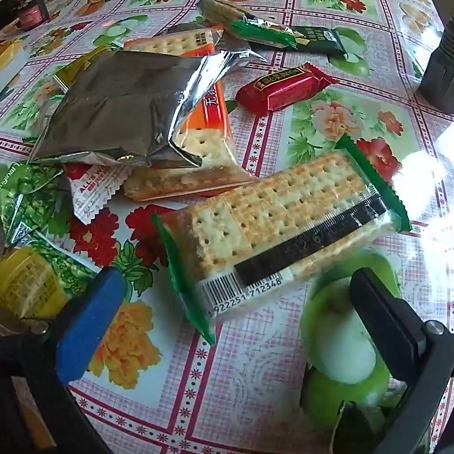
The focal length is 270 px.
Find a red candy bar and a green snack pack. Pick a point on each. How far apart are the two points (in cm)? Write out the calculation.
Red candy bar: at (274, 91), depth ≈ 15.1 cm
Green snack pack: at (243, 246), depth ≈ 9.8 cm
Difference across the image ≈ 8.1 cm
Depth difference = 15.1 - 9.8 = 5.3 cm
Straight-line distance = √(difference across the image² + depth difference²) = √(8.1² + 5.3²) = 9.7 cm
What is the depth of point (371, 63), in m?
0.20
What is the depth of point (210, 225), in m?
0.10
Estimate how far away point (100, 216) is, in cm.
12.4
